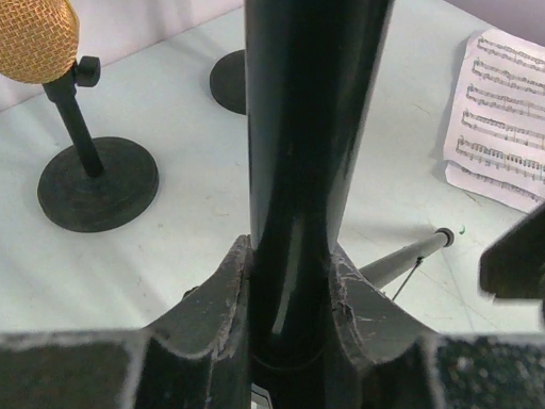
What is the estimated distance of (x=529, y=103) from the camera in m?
0.56

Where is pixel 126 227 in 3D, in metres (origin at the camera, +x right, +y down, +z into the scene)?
(-0.138, 0.021, 0.442)

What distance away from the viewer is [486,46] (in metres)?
0.62

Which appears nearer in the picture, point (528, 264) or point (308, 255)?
point (308, 255)

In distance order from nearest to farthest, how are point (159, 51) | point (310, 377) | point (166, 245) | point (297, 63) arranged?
point (297, 63) → point (310, 377) → point (166, 245) → point (159, 51)

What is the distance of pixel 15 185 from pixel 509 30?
0.72 meters

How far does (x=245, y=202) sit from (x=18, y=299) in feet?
0.70

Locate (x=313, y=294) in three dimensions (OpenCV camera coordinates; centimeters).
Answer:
(1.0, 2.1, 10.5)

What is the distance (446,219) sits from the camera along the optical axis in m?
0.45

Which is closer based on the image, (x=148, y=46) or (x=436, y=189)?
(x=436, y=189)

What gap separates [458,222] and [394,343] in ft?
1.38

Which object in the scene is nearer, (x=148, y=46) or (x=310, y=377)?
(x=310, y=377)

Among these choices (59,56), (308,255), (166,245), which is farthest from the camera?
(166,245)

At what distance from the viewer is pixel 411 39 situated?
639 mm

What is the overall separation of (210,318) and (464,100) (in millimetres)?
563

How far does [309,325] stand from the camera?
0.367 ft

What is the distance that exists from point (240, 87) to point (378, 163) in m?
0.19

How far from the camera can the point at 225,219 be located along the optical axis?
45.0 centimetres

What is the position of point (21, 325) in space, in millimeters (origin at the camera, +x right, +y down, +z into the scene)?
(-203, 98, 385)

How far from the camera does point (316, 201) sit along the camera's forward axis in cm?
8.2

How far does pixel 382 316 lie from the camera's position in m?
0.08

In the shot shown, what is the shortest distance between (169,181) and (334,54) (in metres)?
0.43

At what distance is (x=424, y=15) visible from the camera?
681 mm
